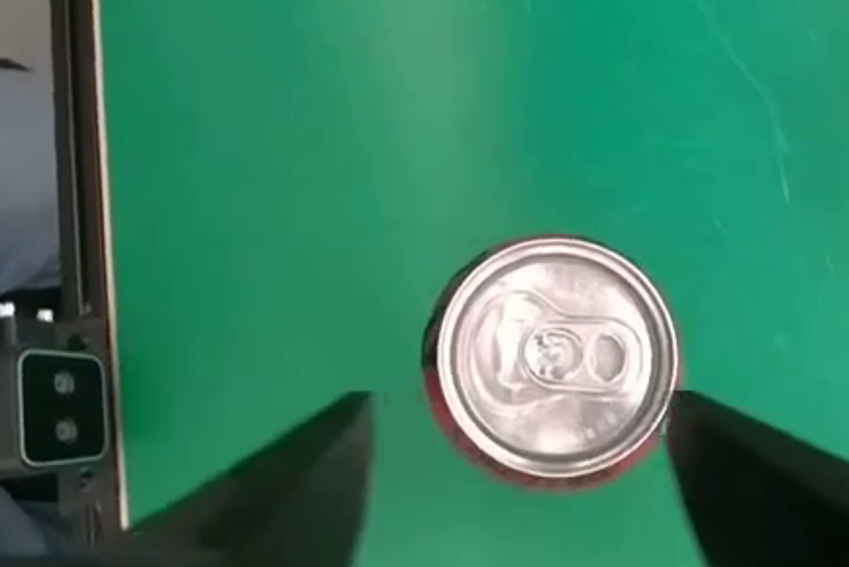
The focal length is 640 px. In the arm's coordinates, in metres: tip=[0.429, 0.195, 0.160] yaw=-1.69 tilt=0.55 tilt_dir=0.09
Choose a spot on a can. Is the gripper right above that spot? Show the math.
Can: pixel (549, 346)
Going straight down, the gripper lands at: (539, 424)
Gap right in the picture ≈ 0.002 m
Gap up in the picture ≈ 0.016 m
Picture right, in the arm's axes = (cos(yaw), sin(yaw)) = (cos(-1.69), sin(-1.69)) = (-0.119, -0.993)
Picture up, in the arm's axes = (-sin(yaw), cos(yaw)) = (0.993, -0.119)
Move = gap right · picture right + gap up · picture up = 0.002 · (-0.119, -0.993) + 0.016 · (0.993, -0.119) = (0.016, -0.004) m
Goal = tip + move = (0.429, 0.195) + (0.016, -0.004) = (0.445, 0.191) m
Distance to move = √(0.016² + (-0.004)²) = 0.016 m
Lined up (within 0.02 m)? 0.016 < 0.02, so yes
